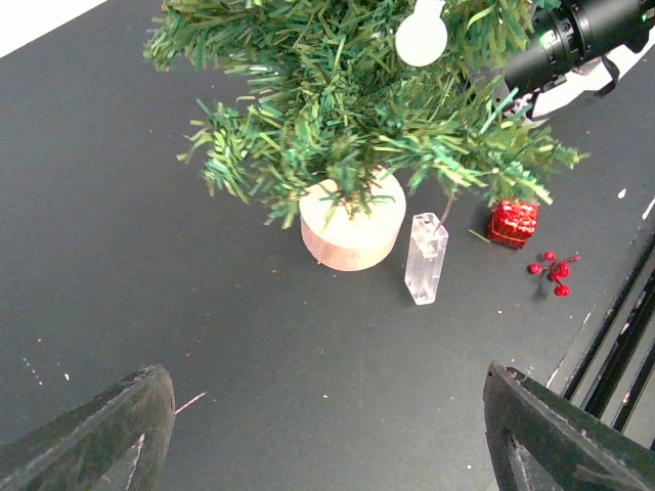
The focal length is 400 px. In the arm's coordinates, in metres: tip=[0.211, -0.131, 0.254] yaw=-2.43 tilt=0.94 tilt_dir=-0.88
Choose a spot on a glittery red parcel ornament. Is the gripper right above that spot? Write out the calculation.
Glittery red parcel ornament: pixel (513, 225)
Where the gripper would land: (323, 440)
Offset right in the image ~ 0.171 m
Offset up in the image ~ 0.181 m
Image right, in the arm's axes = (cos(yaw), sin(yaw)) = (cos(-2.43), sin(-2.43)) = (-0.757, -0.653)
Image up, in the arm's axes = (-sin(yaw), cos(yaw)) = (0.653, -0.757)
Move = offset right * image right + offset up * image up = 0.171 * (-0.757, -0.653) + 0.181 * (0.653, -0.757) = (-0.011, -0.249) m
New position = tip + move = (0.211, -0.131) + (-0.011, -0.249) = (0.200, -0.380) m
Distance to move = sqrt((-0.011)**2 + (-0.249)**2) = 0.249 m
Lined up (within 0.02 m)? 0.249 >= 0.02, so no
